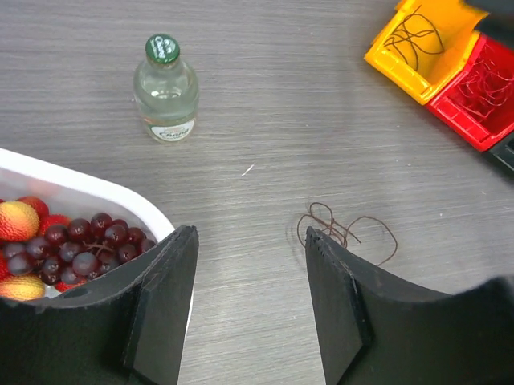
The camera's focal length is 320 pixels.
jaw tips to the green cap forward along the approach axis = 16.9 cm.
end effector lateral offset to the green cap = 7.1 cm to the left.
